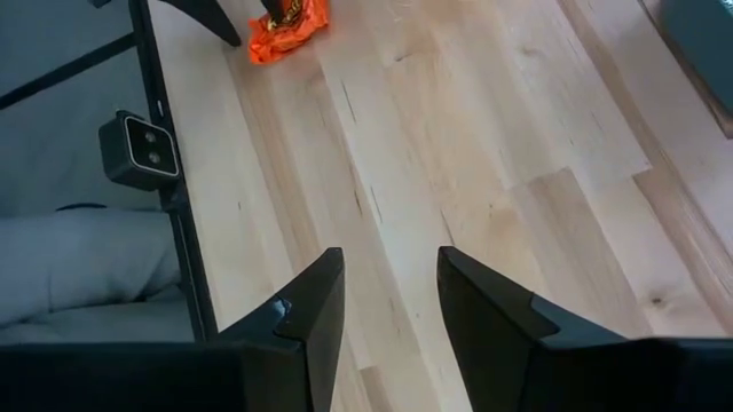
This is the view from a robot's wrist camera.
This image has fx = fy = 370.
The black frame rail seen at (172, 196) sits 30 cm from the camera.
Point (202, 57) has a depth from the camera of 33 cm.
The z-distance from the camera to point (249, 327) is 6 cm.
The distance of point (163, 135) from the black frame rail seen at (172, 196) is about 5 cm.
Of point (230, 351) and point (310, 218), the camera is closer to point (230, 351).
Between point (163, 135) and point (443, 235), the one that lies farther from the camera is point (163, 135).
